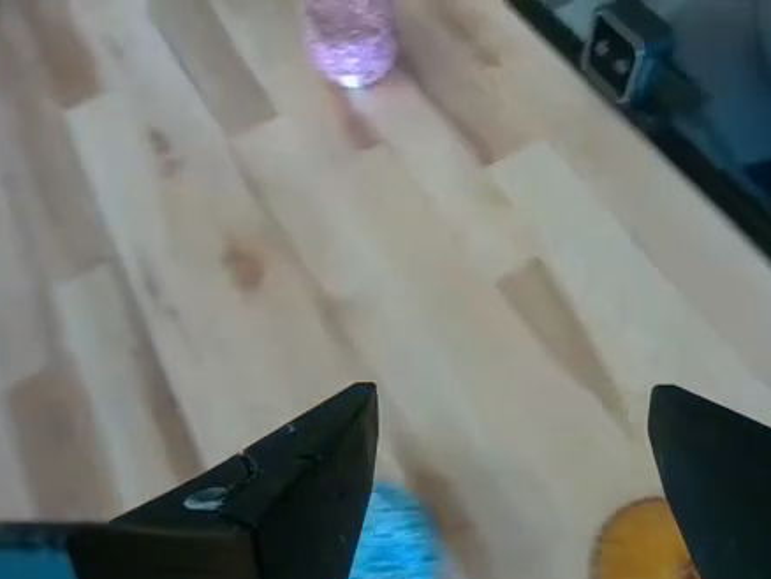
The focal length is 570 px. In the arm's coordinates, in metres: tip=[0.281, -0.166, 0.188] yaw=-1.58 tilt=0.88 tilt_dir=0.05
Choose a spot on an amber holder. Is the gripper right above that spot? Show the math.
Amber holder: at (646, 564)
Spot straight below the gripper: (520, 568)
Gap right in the image ≈ 0.063 m
Gap up in the image ≈ 0.001 m
Image right, in the arm's axes = (cos(yaw), sin(yaw)) = (cos(-1.58), sin(-1.58)) = (-0.009, -1.000)
Image up, in the arm's axes = (-sin(yaw), cos(yaw)) = (1.000, -0.009)
Move = gap right × image right + gap up × image up = 0.063 × (-0.009, -1.000) + 0.001 × (1.000, -0.009) = (0.000, -0.063) m
New position = tip + move = (0.281, -0.166) + (0.000, -0.063) = (0.281, -0.229) m
Length of the move = √(0.000² + (-0.063)²) = 0.063 m
Lined up (within 0.02 m)? 0.063 ≥ 0.02, so no
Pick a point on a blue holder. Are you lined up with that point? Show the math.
Blue holder: at (382, 555)
Spot straight below the gripper: (520, 568)
Gap right in the image ≈ -0.062 m
Gap up in the image ≈ 0.001 m
Image right, in the arm's axes = (cos(yaw), sin(yaw)) = (cos(-1.58), sin(-1.58)) = (-0.009, -1.000)
Image up, in the arm's axes = (-sin(yaw), cos(yaw)) = (1.000, -0.009)
Move = gap right × image right + gap up × image up = -0.062 × (-0.009, -1.000) + 0.001 × (1.000, -0.009) = (0.002, 0.062) m
New position = tip + move = (0.281, -0.166) + (0.002, 0.062) = (0.283, -0.104) m
Length of the move = √(0.002² + 0.062²) = 0.062 m
Lined up (within 0.02 m)? 0.062 ≥ 0.02, so no
